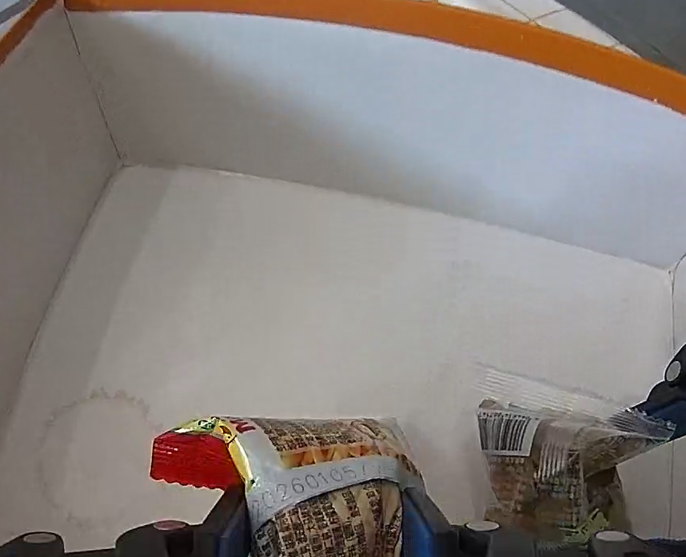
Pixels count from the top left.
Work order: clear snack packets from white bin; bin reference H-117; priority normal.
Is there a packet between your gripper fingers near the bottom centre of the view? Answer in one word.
Yes

From the viewpoint of this shot, is the surface at (456,335) under 10 cm away?
No.

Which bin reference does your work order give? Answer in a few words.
Bin reference H-117

Does the camera see the surface at (183,66) at a greater distance than the red-and-yellow snack bag located at (326,531)?
Yes.

What's the depth to the surface at (636,486) in centimeters? Number only.
21

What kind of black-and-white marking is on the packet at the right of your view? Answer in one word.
Barcode

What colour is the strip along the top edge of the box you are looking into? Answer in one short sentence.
The strip is orange.

